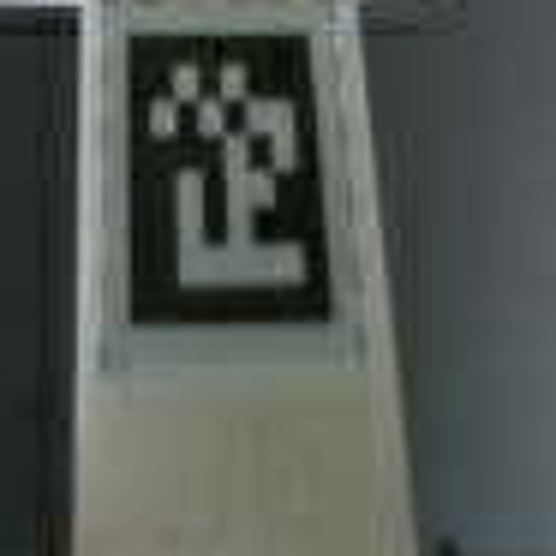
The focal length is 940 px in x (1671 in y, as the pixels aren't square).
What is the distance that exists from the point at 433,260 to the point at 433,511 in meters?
0.088

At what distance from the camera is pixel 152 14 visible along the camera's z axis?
0.281 feet

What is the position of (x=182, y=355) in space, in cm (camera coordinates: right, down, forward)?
(-0.8, 0.4, 7.7)

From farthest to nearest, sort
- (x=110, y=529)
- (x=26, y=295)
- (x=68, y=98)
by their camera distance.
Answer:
(x=26, y=295), (x=68, y=98), (x=110, y=529)

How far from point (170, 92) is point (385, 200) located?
18.6cm

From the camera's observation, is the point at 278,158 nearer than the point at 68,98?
Yes

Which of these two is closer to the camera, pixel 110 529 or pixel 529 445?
pixel 110 529

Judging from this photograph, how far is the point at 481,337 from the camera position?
29.9 cm

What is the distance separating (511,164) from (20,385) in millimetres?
157

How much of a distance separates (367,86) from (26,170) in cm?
9.3

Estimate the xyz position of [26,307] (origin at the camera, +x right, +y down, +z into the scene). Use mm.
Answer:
(-77, 5, 284)

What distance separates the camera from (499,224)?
0.895 ft

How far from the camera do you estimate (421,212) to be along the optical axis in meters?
0.269

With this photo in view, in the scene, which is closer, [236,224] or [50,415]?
[236,224]

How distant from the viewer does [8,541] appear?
0.356 metres

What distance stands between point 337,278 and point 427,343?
0.224m

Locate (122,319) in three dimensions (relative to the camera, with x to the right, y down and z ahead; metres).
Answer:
(-0.013, 0.002, 0.078)

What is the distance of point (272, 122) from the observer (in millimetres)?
84

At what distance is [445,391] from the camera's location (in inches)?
12.37

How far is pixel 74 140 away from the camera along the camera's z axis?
9.81 inches

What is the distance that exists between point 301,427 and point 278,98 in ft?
0.058

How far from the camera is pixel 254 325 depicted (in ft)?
0.259

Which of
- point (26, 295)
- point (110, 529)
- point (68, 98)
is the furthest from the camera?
point (26, 295)
